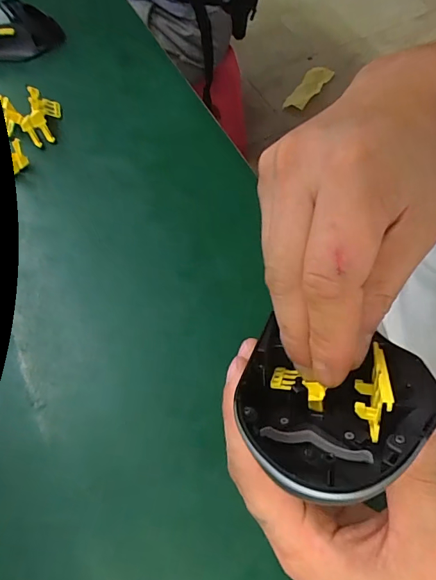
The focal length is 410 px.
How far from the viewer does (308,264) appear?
0.518ft

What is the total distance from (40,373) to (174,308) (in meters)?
0.109

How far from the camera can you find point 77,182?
0.386 metres

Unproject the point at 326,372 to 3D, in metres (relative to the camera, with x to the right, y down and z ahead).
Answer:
(0.046, 0.035, 0.175)

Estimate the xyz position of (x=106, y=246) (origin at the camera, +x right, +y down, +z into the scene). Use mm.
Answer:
(-97, -38, 357)

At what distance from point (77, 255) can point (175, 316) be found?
10.5cm

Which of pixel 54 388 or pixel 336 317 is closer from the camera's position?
pixel 336 317

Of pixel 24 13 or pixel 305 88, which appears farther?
pixel 305 88

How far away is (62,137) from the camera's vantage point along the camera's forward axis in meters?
0.411

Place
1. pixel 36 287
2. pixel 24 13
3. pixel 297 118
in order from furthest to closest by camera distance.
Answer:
pixel 297 118, pixel 24 13, pixel 36 287

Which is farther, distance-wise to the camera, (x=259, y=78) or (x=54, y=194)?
(x=259, y=78)

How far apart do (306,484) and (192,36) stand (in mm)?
785

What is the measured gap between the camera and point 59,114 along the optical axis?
0.422 m

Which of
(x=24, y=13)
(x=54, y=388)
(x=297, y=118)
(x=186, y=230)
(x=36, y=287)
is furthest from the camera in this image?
(x=297, y=118)

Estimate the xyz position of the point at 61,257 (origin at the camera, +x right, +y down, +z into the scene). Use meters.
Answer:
(-0.133, -0.027, 0.348)

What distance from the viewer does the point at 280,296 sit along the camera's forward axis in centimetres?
17.7

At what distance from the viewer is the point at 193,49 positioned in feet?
2.417

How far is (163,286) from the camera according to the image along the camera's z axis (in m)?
0.337

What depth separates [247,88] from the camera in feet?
4.639

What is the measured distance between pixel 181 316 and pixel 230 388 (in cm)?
13.3

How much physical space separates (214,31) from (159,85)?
38.4 centimetres

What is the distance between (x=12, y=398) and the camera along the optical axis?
0.973 ft
